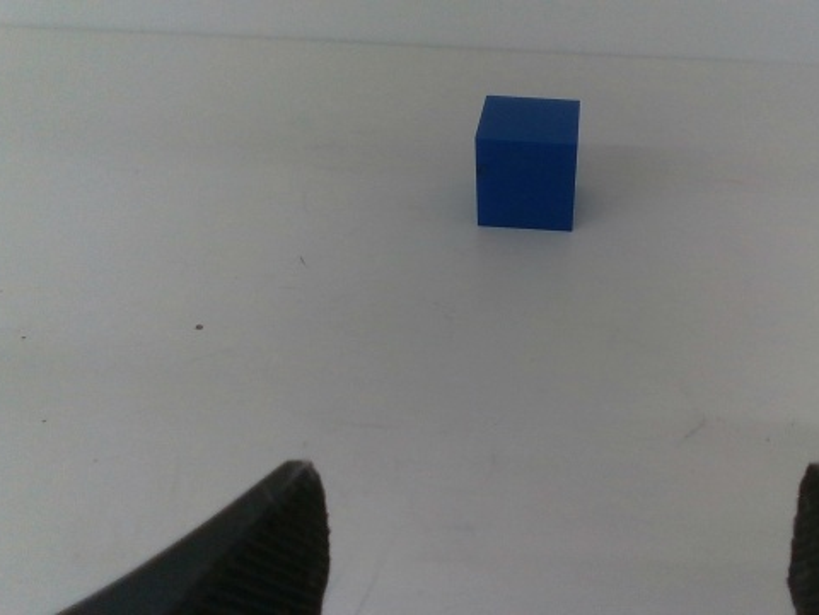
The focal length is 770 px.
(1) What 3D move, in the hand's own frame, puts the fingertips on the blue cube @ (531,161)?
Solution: Travel 0.4 cm to the left, 0.5 cm up and 28.6 cm forward.
